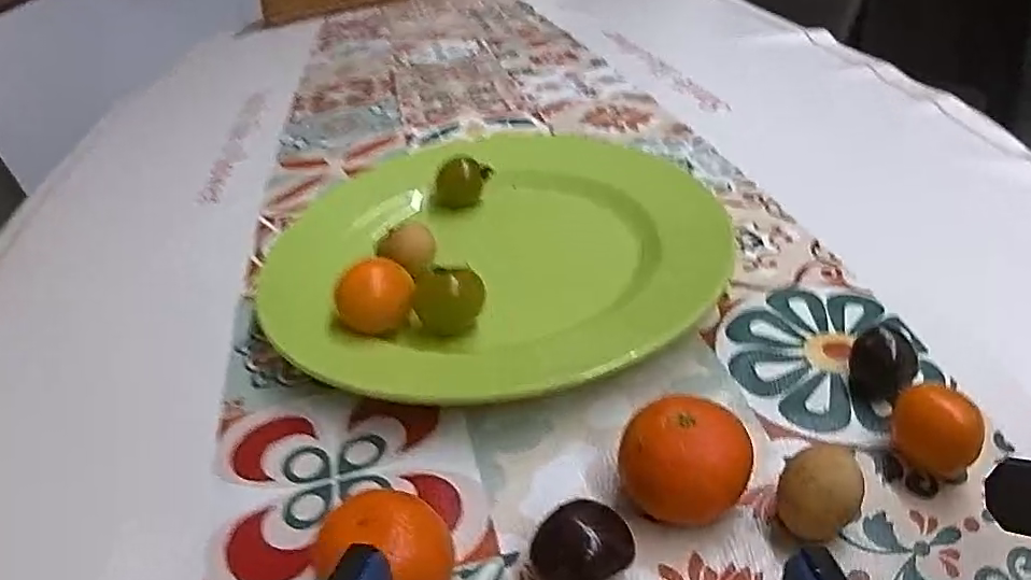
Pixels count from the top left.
[request] Tell me if the orange fruit at pixel (687, 460) would slide into a 9cm opening without touching the sides. True or false?
[reply] True
[request] What's the distance to the small orange at pixel (376, 290) from the camera position (cm)?
[reply] The camera sees the small orange at pixel (376, 290) at a depth of 24.5cm.
[request] How distant is the small orange at pixel (376, 290) from the tan fruit at pixel (818, 498) (cm)?
[reply] The real-world distance between the tan fruit at pixel (818, 498) and the small orange at pixel (376, 290) is approximately 17.6cm.
[request] If you stretched a string from the orange fruit at pixel (687, 460) straight to the green plate at pixel (603, 251), how long would it be (cm)?
[reply] Taking depth into account, the orange fruit at pixel (687, 460) and the green plate at pixel (603, 251) are 14.9cm apart.
